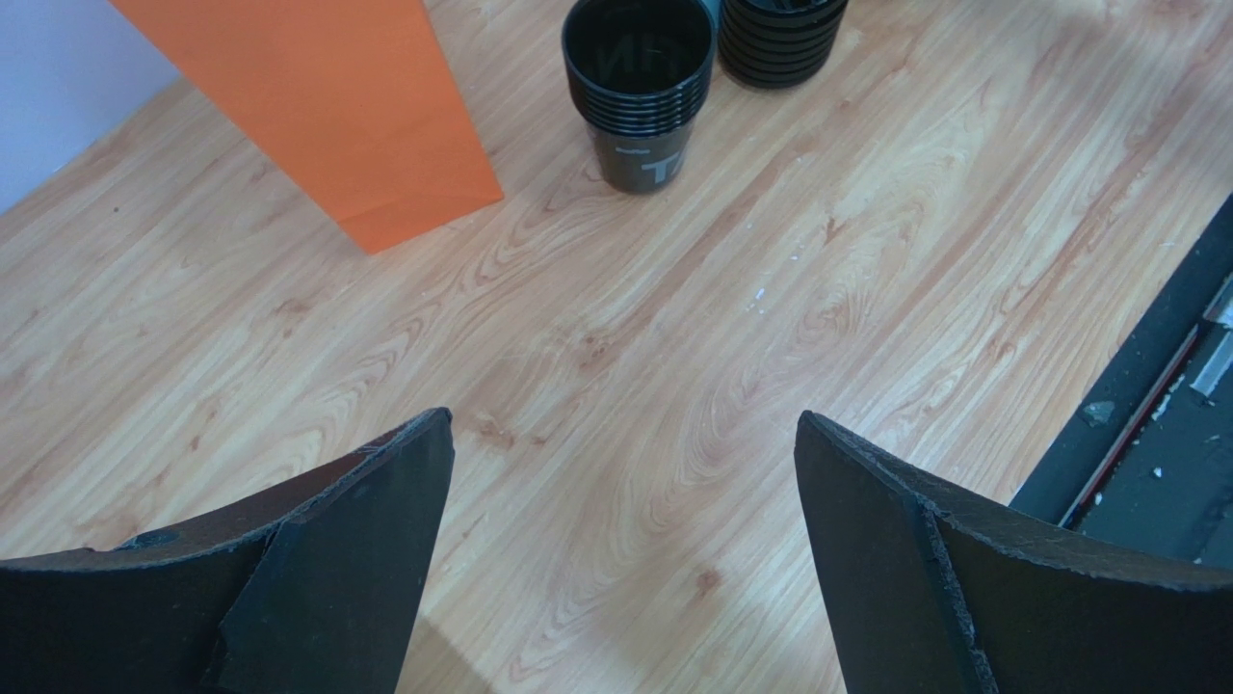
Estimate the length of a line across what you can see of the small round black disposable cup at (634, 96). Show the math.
Physical span ≈ 8.1 cm
Edges: (571, 96), (706, 96)
Apparent span = 706 − 571 = 135 px
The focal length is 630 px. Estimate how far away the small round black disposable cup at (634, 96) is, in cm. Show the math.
Depth = focal length × physical span ÷ apparent span = 630 × 8.1 ÷ 135 = 37.8 cm
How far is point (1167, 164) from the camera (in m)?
0.47
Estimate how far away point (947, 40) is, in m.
0.51
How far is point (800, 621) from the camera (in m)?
0.39
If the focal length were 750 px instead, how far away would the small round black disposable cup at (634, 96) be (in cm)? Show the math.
Depth = focal length × physical span ÷ apparent span = 750 × 8.1 ÷ 135 = 45.0 cm
